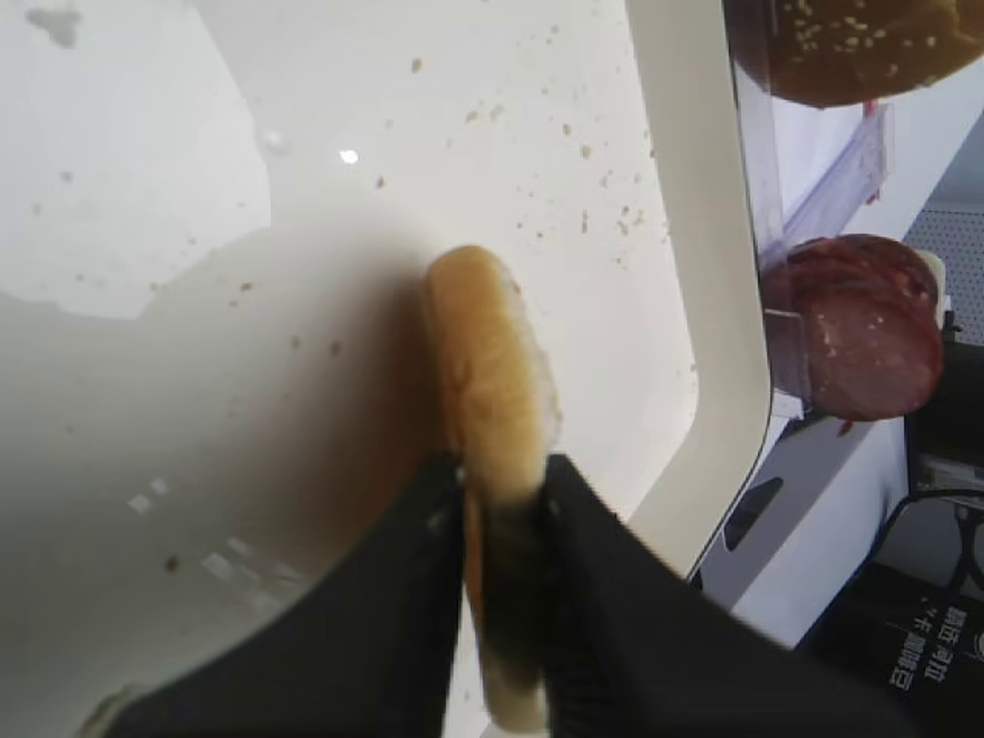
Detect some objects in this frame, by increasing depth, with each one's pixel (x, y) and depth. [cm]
- white tray: [208, 209]; 12.8 cm
- sesame seed bun: [812, 53]; 20.9 cm

